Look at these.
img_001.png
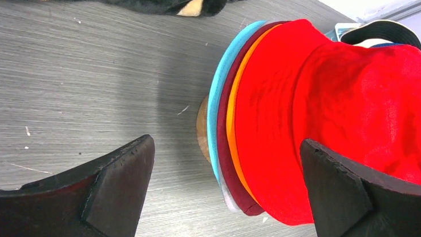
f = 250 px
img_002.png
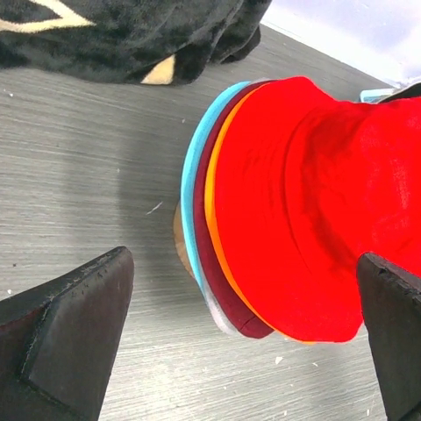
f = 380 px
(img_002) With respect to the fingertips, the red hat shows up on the right side of the frame.
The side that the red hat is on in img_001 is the right.
